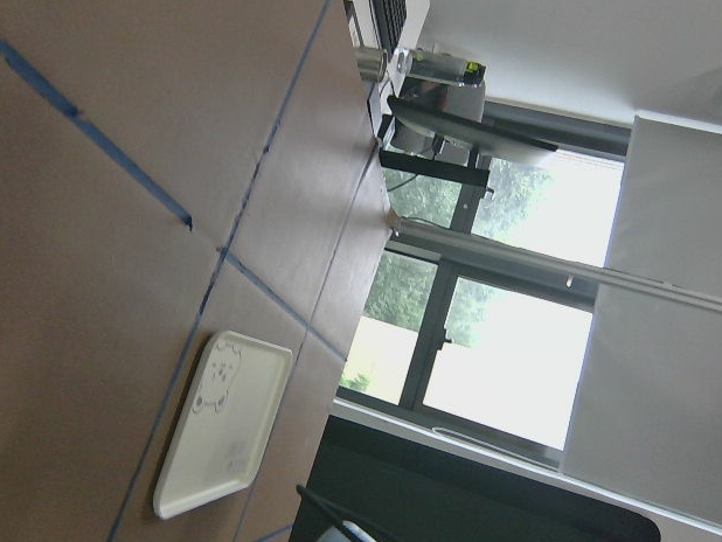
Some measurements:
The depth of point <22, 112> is 33.8 cm.
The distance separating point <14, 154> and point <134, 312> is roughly 19.3 cm.
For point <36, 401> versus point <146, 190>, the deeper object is point <146, 190>.
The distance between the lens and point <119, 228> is 45.0 cm.
